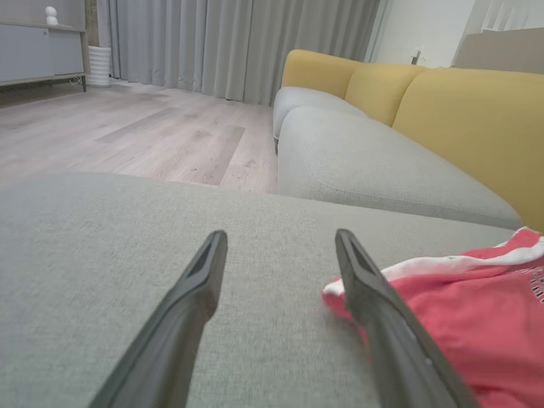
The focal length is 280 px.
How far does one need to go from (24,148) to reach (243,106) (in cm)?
226.0

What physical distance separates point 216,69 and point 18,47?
1988 millimetres

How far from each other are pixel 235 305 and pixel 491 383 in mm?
172

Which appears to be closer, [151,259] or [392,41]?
[151,259]

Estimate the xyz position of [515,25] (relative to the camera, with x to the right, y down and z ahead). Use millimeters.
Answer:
(1280, -944, 1391)

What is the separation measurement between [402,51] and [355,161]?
7.181 ft

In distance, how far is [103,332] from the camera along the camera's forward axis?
0.17 meters

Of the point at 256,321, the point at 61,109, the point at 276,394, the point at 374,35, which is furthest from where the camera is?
the point at 374,35

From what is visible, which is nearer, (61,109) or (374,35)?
(61,109)

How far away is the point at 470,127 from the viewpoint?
960 mm

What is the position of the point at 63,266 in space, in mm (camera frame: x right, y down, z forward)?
(-167, 50, 220)

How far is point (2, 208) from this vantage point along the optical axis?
0.29 m

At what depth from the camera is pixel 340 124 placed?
1073mm

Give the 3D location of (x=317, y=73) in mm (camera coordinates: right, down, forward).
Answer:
(424, -1206, 2609)

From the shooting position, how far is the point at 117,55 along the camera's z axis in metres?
3.29

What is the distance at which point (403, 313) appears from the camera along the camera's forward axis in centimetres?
6.8

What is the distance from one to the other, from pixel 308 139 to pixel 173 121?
1.55 metres

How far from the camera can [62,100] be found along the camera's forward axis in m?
2.12

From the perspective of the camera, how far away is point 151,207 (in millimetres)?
321

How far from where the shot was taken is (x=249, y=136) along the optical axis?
208.9 centimetres

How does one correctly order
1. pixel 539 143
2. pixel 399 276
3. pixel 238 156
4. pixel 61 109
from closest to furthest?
1. pixel 399 276
2. pixel 539 143
3. pixel 238 156
4. pixel 61 109

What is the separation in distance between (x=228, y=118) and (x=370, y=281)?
2.61 m

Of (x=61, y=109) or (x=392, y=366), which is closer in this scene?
(x=392, y=366)
